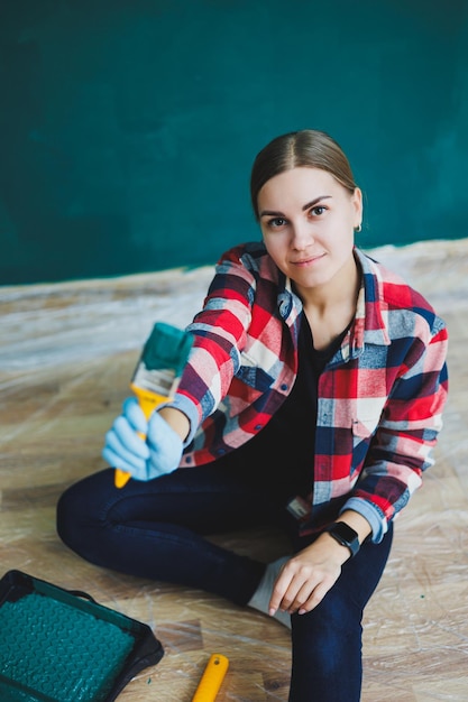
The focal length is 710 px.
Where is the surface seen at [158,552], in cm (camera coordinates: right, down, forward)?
(-14, 37, 130)

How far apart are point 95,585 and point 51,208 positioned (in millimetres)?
1073

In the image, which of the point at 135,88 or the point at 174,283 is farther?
the point at 174,283

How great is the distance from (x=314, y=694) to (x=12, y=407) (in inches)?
41.8

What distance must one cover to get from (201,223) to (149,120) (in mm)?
338

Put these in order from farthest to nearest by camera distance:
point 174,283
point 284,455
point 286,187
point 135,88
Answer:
1. point 174,283
2. point 135,88
3. point 284,455
4. point 286,187

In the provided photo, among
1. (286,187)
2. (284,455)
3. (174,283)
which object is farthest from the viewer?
(174,283)

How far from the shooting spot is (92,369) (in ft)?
6.22

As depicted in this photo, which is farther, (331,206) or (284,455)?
(284,455)

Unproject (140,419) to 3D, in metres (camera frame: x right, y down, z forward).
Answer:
(-0.11, 0.08, 0.81)

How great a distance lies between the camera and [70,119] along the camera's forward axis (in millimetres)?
1835

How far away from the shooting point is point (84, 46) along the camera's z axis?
1.73 meters

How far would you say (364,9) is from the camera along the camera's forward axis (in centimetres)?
174

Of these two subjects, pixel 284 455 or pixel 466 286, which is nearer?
pixel 284 455

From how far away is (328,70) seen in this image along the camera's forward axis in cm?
183

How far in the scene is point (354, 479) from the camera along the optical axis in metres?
1.24

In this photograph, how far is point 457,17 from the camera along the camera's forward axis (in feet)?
5.90

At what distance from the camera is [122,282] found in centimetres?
213

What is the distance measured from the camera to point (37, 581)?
131cm

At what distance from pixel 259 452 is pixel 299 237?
476 millimetres

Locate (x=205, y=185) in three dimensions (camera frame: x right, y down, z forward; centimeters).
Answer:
(-8, -47, 199)

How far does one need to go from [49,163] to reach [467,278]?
1244 mm

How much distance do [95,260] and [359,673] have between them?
1393 mm
